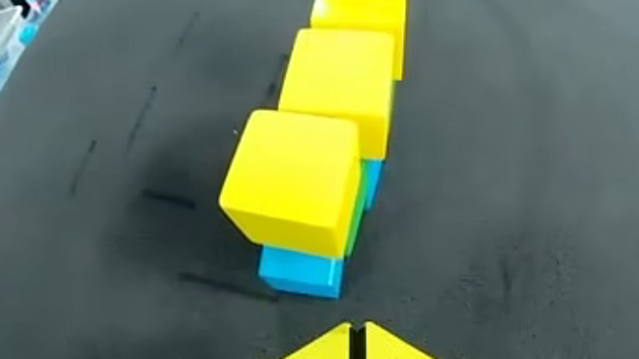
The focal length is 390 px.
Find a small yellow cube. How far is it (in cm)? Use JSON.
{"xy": [340, 68], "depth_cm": 11.0}
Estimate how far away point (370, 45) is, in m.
0.113
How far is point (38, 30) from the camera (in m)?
0.286
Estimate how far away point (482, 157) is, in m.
0.193
